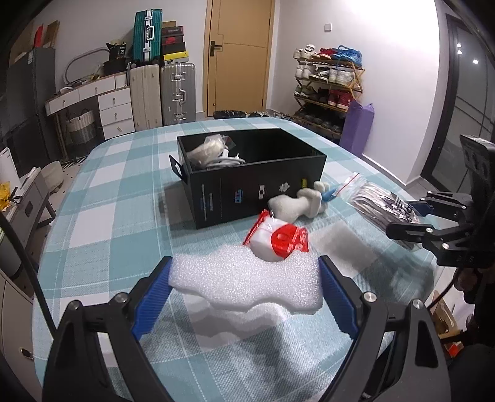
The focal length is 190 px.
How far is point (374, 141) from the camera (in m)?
1.30
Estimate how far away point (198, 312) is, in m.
0.14
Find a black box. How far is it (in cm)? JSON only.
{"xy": [282, 164], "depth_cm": 20.8}
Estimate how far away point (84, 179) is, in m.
0.28
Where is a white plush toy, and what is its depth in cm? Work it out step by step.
Location: (310, 203)
Edges: (298, 190), (308, 217)
Apparent size = sqrt((308 - 298)**2 + (217 - 190)**2) = 29 px
Physical size ~ 3.7 cm
Depth = focal length * physical size / apparent size = 190 * 3.7 / 29 = 24.2 cm
